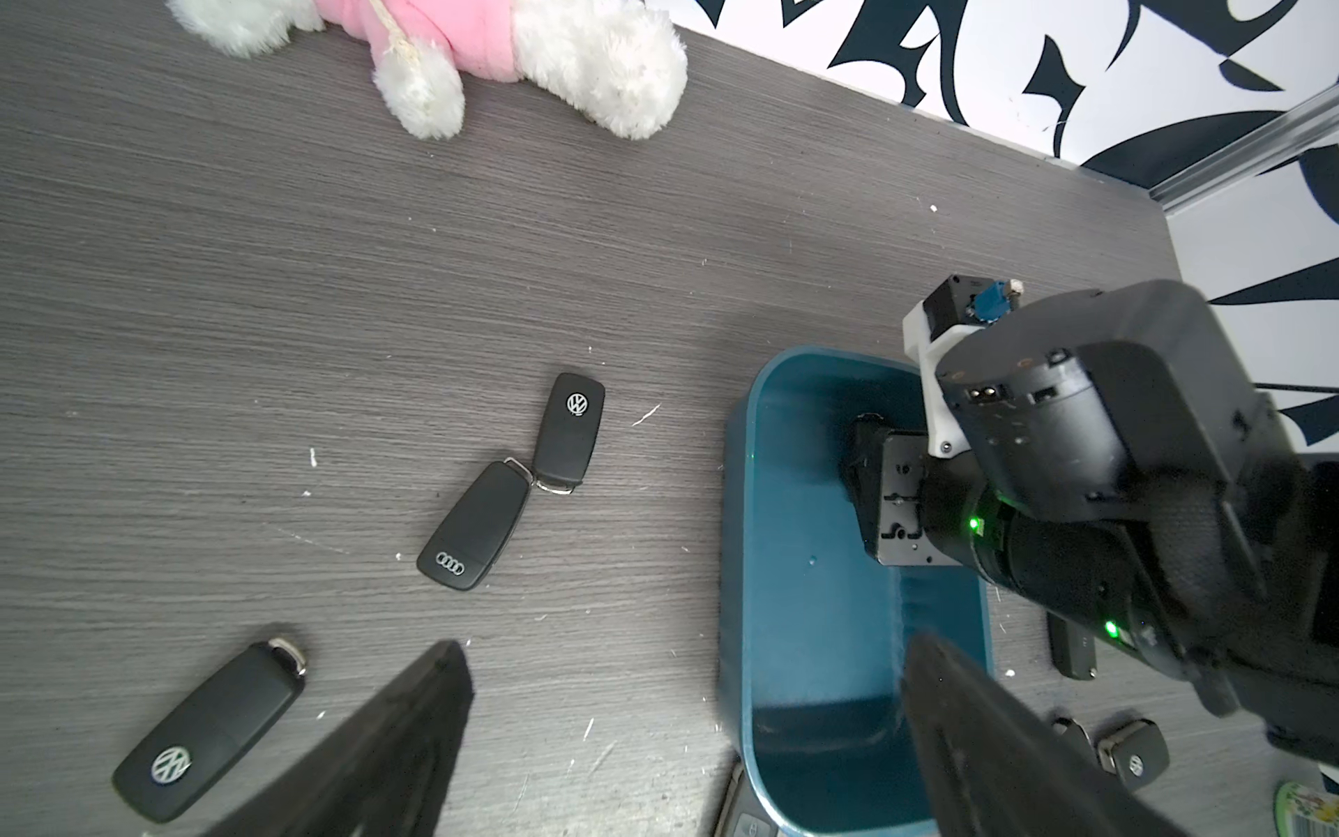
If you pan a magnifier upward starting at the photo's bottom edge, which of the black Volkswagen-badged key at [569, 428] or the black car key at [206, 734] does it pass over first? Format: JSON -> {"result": "the black car key"}
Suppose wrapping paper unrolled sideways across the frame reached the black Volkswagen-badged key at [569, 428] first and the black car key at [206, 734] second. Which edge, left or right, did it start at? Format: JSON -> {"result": "right"}
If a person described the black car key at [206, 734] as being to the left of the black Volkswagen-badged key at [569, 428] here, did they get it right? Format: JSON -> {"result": "yes"}
